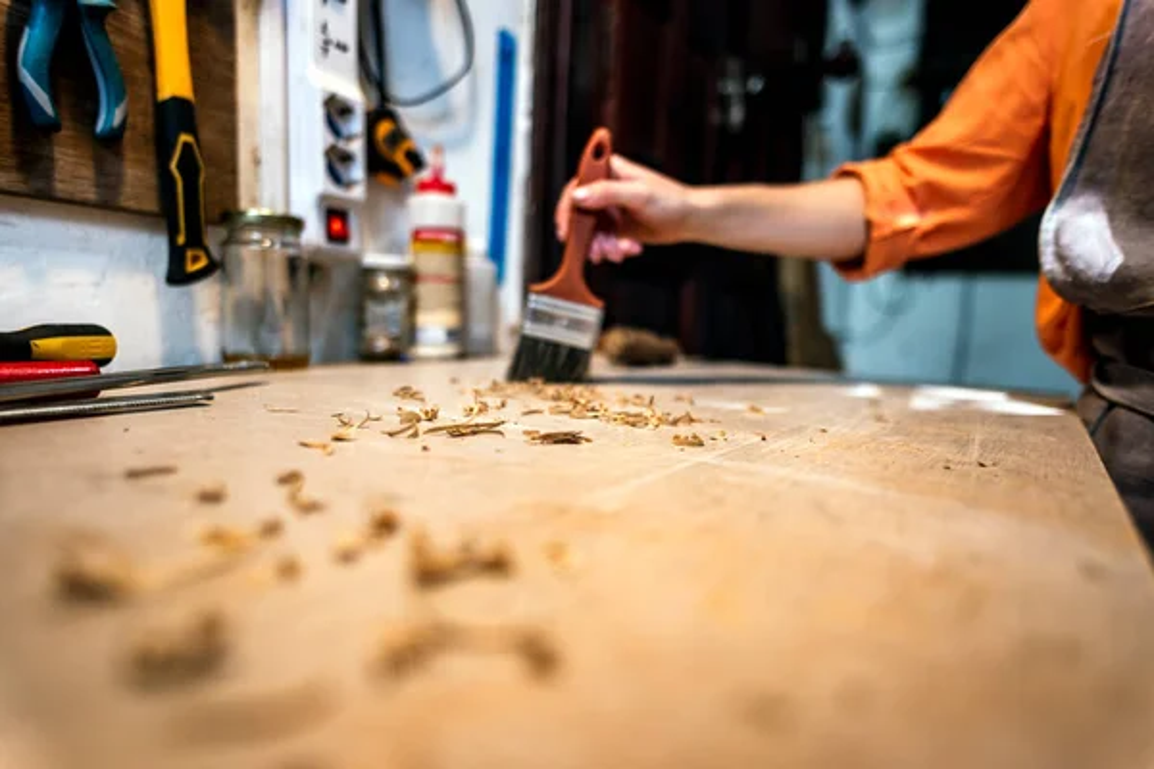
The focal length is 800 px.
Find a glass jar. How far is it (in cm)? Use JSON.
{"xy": [264, 291], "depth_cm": 69.6}
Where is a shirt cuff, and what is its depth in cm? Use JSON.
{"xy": [881, 220], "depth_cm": 73.7}
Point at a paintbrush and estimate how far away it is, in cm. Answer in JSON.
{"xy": [566, 295], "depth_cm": 65.8}
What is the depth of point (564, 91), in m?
1.05
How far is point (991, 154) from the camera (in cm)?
70.8
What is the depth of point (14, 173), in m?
0.54
